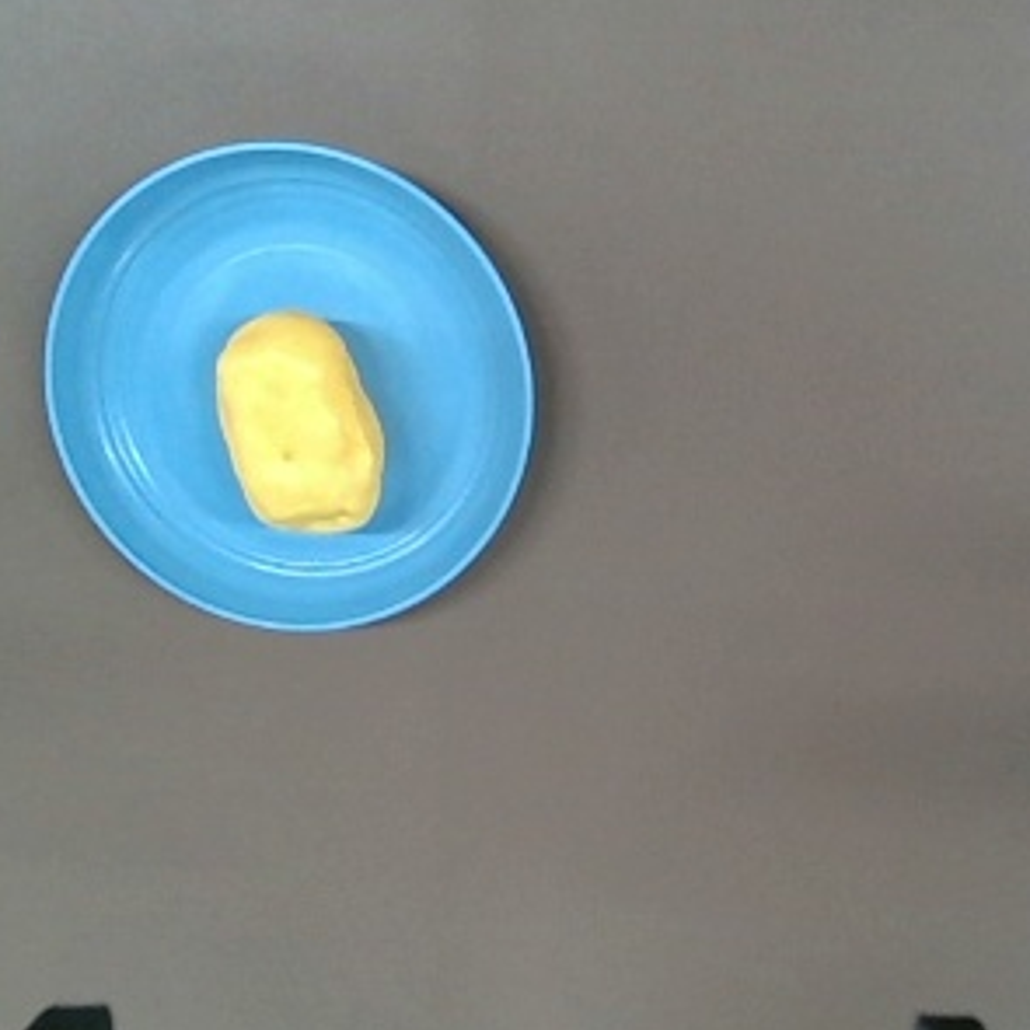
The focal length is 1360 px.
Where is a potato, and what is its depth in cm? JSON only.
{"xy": [298, 424], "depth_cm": 52.1}
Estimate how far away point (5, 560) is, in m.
0.593
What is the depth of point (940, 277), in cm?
54.8
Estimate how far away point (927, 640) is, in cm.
59.1
